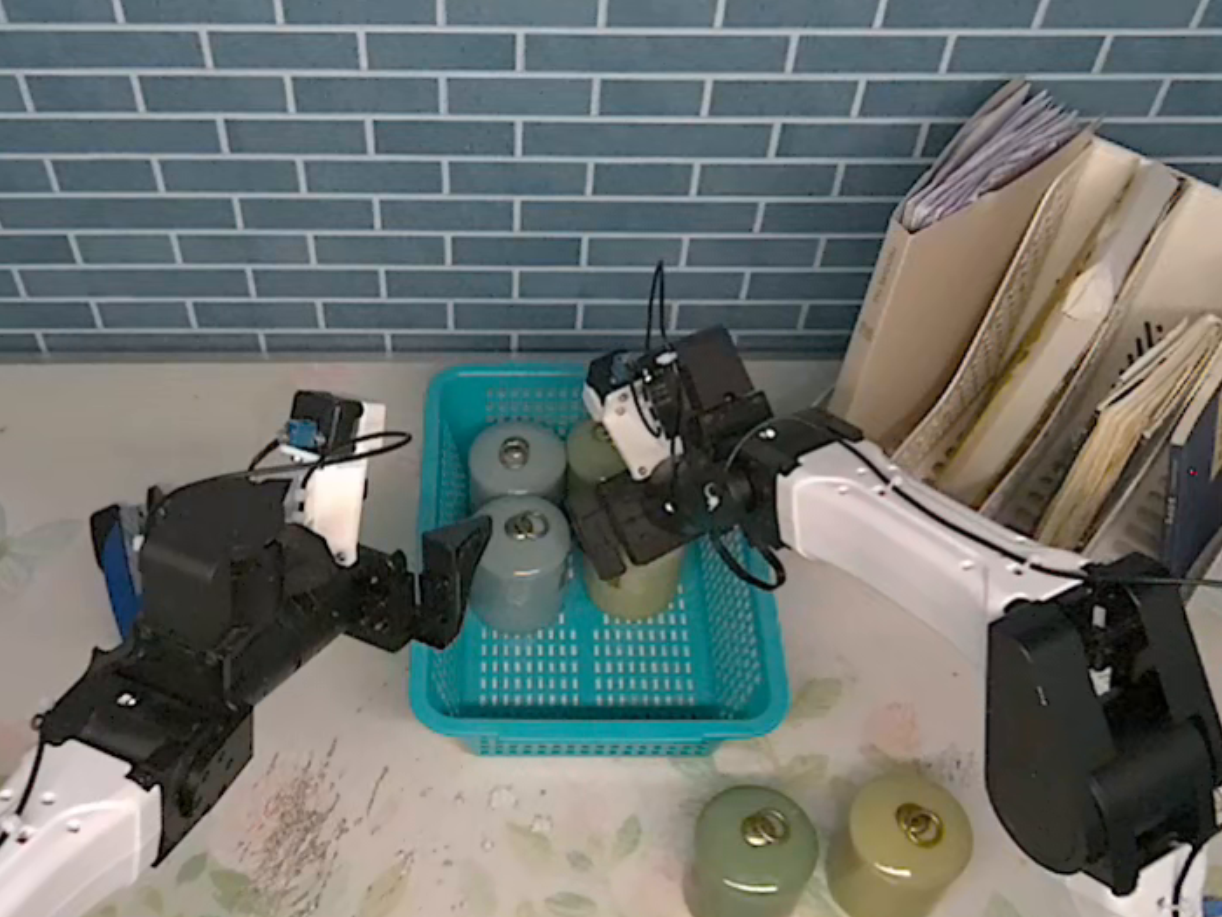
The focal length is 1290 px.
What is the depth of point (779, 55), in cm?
102.9
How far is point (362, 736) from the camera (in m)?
0.981
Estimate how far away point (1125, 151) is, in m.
1.018
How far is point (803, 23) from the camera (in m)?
1.009
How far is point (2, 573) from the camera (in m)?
1.082
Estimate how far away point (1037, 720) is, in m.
0.564
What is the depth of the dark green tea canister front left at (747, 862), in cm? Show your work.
Physical size ~ 8.3 cm
Edge pixels: (690, 833), (804, 890)
Size in the image = sqrt((804 - 690)**2 + (890 - 833)**2) = 127 px
Distance from the camera = focal length * physical size / size in the image = 1290 * 8.3 / 127 = 84.3 cm
